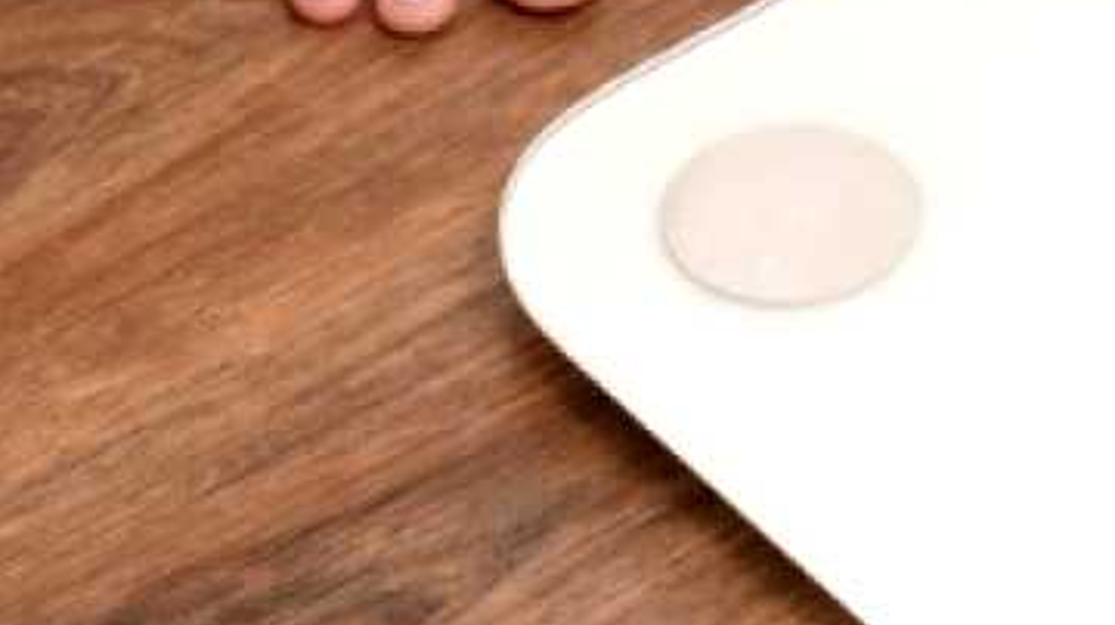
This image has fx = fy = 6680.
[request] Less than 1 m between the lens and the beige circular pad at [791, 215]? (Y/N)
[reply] N
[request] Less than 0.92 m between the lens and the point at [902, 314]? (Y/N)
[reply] N
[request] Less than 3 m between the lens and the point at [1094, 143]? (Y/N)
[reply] Y
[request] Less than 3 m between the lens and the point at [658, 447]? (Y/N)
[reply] Y
